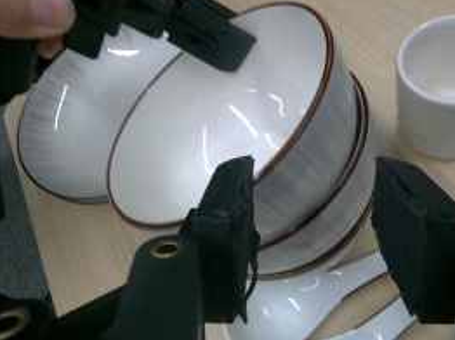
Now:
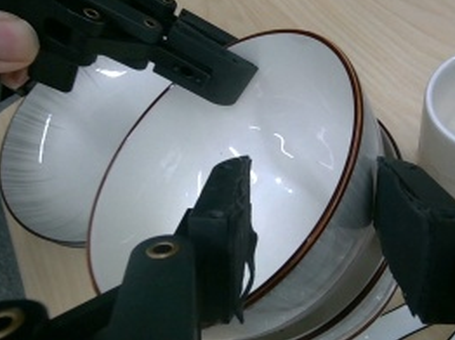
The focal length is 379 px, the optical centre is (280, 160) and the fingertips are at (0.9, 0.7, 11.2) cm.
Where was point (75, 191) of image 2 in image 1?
[86, 159]
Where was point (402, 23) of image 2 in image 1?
[386, 7]
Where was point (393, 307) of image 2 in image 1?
[368, 253]
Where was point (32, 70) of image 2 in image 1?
[66, 38]
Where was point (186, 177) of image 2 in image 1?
[193, 134]
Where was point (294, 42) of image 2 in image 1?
[288, 15]
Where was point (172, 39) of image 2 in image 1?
[184, 12]
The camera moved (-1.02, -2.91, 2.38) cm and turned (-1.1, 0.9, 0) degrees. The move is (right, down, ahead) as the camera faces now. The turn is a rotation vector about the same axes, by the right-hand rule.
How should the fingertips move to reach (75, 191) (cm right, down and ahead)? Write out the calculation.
In image 1: (86, 159)
Lens distortion: small
Without the rotation = (86, 159) rotated by (1.1, -0.9, 0) degrees = (78, 152)
Shift in y = 152 - 191 = -39 px
Pixels from centre = 152 - 160 = -8 px
Depth = (focal length * move down - pixels from centre * move ahead) / shift = (379 * (-2.91) - (-8) * 2.38) / (-39) = (-1102.89 - (-19.04)) / (-39) = -1083.85 / (-39) = 27.8 cm
Right of the camera = (x - centre x) * depth / focal length = (75 - 280) * 27.8 / 379 = -15.0 cm
Down from the camera = (y - centre y) * depth / focal length = (191 - 160) * 27.8 / 379 = 2.3 cm
From the fingertips = (right, down, depth) - fingertips = (-15.0, 2.3, 27.8) - (0.9, 0.7, 11.2) = (-15.9, 1.6, 16.6) cm
If I closed now, would that point be between the fingertips? no
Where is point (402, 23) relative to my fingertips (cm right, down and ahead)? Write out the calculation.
In image 1: (386, 7)
Lens distortion: small
Without the rotation = (386, 7) rotated by (1.1, -0.9, 0) degrees = (380, -1)
Shift in y = -1 - 23 = -24 px
Pixels from centre = -1 - 160 = -161 px
Depth = (focal length * move down - pixels from centre * move ahead) / shift = (379 * (-2.91) - (-161) * 2.38) / (-24) = (-1102.89 - (-383.18)) / (-24) = -719.71 / (-24) = 30.0 cm
Right of the camera = (x - centre x) * depth / focal length = (402 - 280) * 30.0 / 379 = 9.7 cm
Down from the camera = (y - centre y) * depth / focal length = (23 - 160) * 30.0 / 379 = -10.8 cm
From the fingertips = (right, down, depth) - fingertips = (9.7, -10.8, 30.0) - (0.9, 0.7, 11.2) = (8.8, -11.5, 18.8) cm
If I closed now, would that point be between the fingertips? no
